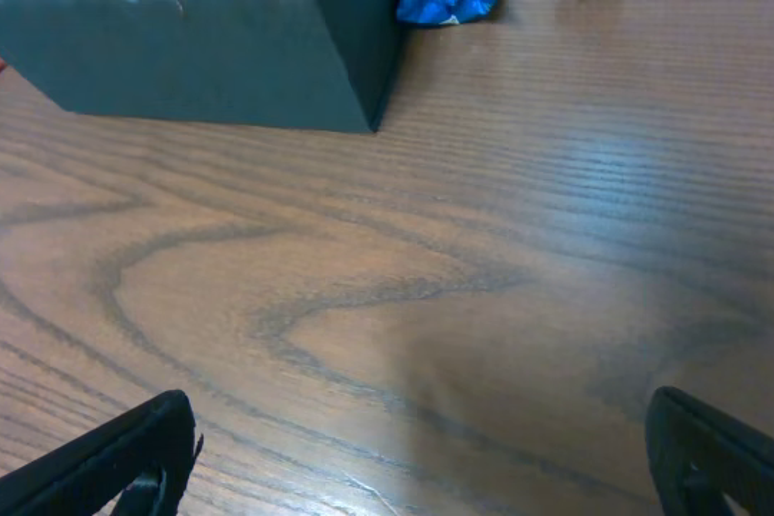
Please state the horizontal and vertical adjustment that aligns the gripper's axis with the box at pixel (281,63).
Answer:
Left: 2.2 inches, up: 2.5 inches.
How much approach distance remains between the fingertips and the box?
Answer:
5.5 inches.
